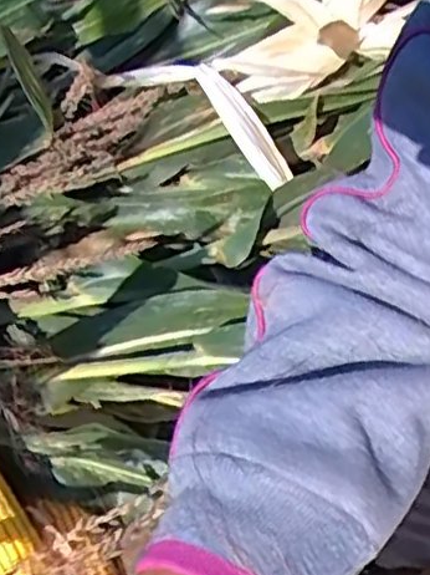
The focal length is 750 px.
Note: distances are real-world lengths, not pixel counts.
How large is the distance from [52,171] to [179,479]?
64.4 cm

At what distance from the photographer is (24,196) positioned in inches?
34.45

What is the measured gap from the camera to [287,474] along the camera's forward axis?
275 millimetres

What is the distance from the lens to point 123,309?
2.711ft

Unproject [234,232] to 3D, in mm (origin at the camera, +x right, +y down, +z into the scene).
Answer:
(24, -69, 938)

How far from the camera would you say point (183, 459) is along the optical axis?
295 millimetres

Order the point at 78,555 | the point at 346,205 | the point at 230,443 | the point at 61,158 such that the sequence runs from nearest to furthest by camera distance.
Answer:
the point at 230,443, the point at 346,205, the point at 78,555, the point at 61,158

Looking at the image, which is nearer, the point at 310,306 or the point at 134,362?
the point at 310,306

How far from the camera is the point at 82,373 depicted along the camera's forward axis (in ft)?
2.57

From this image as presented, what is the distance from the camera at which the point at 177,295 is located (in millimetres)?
831

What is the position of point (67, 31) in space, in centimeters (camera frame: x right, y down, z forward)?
(-23.2, -40.3, 118.5)

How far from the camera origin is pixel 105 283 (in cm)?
86.4

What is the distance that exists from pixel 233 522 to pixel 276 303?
0.355 ft

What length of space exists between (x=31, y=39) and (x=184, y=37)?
0.771ft

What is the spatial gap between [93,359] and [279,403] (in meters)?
0.53

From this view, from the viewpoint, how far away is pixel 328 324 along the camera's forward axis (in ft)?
1.03

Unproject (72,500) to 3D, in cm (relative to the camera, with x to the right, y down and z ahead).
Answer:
(-13.6, 20.4, 73.9)

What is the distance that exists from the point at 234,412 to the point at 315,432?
32mm

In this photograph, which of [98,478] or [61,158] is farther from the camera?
[61,158]

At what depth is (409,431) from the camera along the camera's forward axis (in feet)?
1.00

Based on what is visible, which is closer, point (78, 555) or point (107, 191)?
point (78, 555)

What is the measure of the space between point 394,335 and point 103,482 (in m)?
0.53

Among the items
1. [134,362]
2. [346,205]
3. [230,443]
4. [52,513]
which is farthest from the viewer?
[134,362]
